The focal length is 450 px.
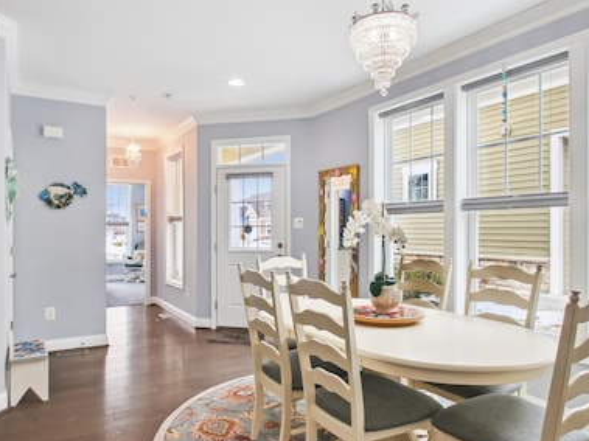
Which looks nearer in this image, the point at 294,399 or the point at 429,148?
the point at 294,399

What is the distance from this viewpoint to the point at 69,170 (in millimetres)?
4686

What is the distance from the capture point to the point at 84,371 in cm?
386

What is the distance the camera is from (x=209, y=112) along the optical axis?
5647 mm

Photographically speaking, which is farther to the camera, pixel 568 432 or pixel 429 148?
pixel 429 148

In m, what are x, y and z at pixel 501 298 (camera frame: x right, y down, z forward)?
(1.11, 0.43, 2.43)

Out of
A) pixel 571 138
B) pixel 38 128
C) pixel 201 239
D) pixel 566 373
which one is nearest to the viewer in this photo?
pixel 566 373

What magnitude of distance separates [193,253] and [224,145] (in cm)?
144

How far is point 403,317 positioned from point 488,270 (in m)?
0.65

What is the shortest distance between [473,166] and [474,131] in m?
0.28

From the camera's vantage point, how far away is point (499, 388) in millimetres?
2112

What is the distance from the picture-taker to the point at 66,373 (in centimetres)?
382

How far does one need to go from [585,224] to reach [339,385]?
197 centimetres

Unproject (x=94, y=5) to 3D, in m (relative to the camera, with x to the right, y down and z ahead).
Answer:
(-1.28, -1.36, 3.00)

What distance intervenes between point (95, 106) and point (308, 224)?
260 centimetres

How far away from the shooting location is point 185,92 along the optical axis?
4816mm

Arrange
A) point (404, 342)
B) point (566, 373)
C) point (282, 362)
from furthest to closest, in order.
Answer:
point (282, 362)
point (404, 342)
point (566, 373)

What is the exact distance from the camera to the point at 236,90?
4810 millimetres

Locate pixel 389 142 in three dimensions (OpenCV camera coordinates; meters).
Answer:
(0.91, -0.74, 4.46)

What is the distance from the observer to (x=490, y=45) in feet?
11.2

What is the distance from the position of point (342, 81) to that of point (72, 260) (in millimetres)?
3280

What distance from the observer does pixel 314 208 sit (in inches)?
205

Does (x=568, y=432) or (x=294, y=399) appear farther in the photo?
(x=294, y=399)
